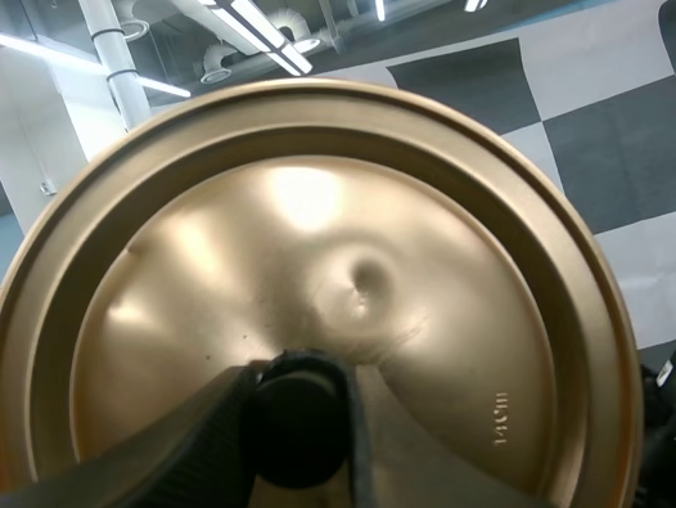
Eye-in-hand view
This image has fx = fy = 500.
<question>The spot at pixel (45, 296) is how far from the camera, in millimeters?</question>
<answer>Looks like 144 mm.</answer>
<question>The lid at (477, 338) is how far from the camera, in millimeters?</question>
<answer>Looks like 142 mm.</answer>
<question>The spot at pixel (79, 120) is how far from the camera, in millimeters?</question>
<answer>Looks like 4047 mm.</answer>
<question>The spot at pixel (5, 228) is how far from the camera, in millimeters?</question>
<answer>Looks like 4459 mm.</answer>
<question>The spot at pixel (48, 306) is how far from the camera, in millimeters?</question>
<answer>Looks like 143 mm.</answer>
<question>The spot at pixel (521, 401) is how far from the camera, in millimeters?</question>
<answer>Looks like 141 mm.</answer>
